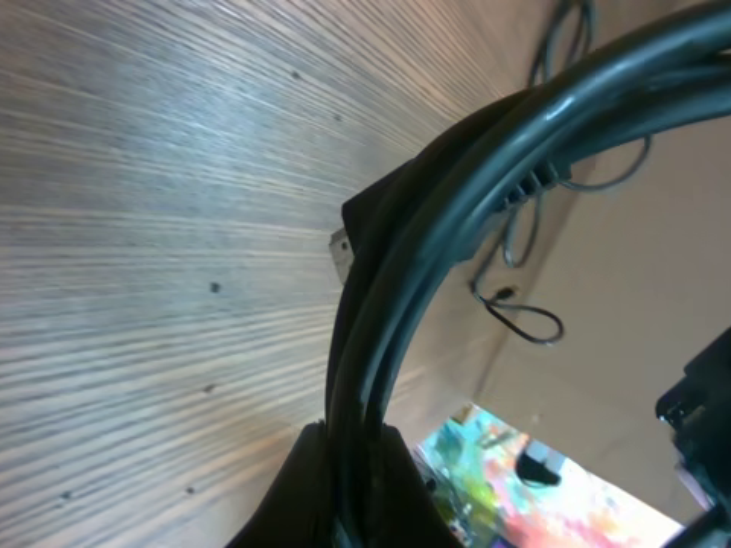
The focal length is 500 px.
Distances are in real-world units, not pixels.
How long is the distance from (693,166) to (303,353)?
2.398 ft

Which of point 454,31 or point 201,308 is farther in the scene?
point 454,31

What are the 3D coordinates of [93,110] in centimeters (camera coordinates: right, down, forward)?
(-7.5, -4.5, 13.4)

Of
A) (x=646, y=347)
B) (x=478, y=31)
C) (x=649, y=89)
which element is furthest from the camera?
(x=646, y=347)

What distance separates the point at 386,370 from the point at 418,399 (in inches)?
20.27

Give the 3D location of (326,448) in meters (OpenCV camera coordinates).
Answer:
(-0.007, 0.030, 0.086)

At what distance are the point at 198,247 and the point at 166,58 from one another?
70 millimetres

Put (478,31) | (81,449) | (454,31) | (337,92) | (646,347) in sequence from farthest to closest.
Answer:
(646,347)
(478,31)
(454,31)
(337,92)
(81,449)

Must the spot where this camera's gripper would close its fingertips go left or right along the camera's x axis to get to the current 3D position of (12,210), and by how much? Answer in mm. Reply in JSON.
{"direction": "left", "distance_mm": 91}

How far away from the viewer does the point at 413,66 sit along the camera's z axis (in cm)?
25.4

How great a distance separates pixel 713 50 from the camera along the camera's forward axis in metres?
0.073

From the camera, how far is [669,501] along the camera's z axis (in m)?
0.797

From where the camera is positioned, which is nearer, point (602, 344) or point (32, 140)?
point (32, 140)

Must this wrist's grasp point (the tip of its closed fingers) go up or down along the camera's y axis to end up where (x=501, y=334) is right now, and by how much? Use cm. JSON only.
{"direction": "down", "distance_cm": 6.8}

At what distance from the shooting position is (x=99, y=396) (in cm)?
18.3

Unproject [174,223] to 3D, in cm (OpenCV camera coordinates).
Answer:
(-6.9, -1.8, 17.5)

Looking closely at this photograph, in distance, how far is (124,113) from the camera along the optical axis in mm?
142

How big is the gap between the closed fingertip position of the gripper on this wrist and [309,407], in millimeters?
256

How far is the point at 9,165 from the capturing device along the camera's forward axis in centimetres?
12.3

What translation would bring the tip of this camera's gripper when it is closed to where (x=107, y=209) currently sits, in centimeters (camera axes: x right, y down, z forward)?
(-7.7, -5.4, 5.6)

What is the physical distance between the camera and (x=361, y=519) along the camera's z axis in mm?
86

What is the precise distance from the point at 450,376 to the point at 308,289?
0.446 m

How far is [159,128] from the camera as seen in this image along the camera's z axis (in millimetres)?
153

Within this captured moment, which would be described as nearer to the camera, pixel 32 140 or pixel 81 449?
pixel 32 140

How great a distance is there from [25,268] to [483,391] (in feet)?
2.902

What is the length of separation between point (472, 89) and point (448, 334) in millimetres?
304

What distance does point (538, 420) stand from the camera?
89.0 centimetres
